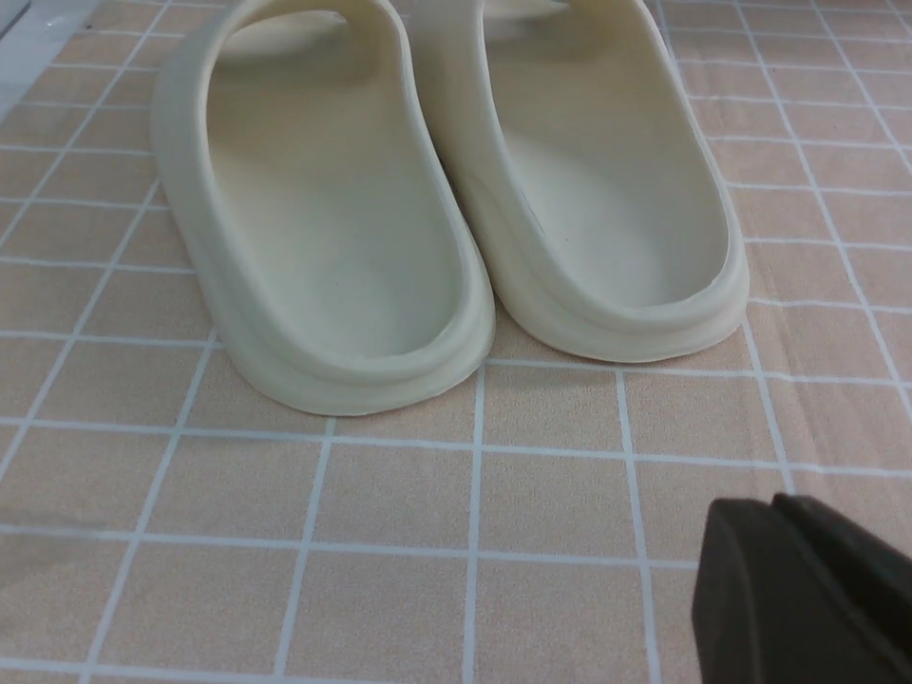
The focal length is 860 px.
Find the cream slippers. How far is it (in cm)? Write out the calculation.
Location: (439, 191)
Opposite edges: (188, 249), (440, 165)
Apparent span = √((440 − 188)² + (249 − 165)²) = 266 px
Real span ≈ 9.6 cm
Distance from the camera = focal length × real span / apparent span = 860 × 9.6 / 266 = 31.0 cm
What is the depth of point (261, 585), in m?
0.241
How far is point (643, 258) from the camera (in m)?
0.320
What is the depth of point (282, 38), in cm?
38.0
